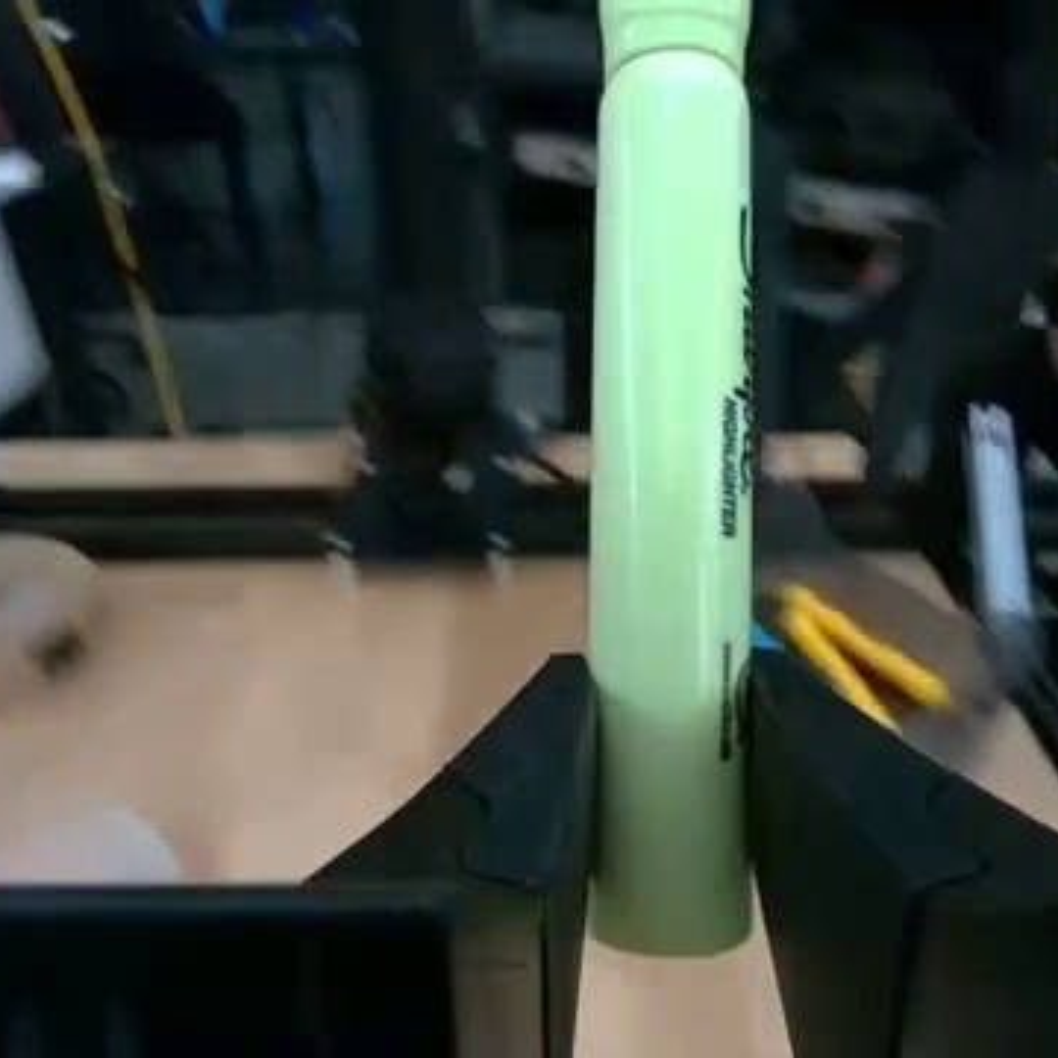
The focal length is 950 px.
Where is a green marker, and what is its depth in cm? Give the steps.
Position in the image: (674, 401)
Edges: (595, 476), (751, 477)
Span in pixels = √((751 - 595)² + (477 - 476)²) = 156 px
Actual span ≈ 1.6 cm
Distance from the camera = focal length · actual span / span in pixels = 950 · 1.6 / 156 = 9.7 cm
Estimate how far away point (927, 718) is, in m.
0.532
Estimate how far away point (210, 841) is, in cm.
45.9
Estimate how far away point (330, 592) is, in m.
0.633
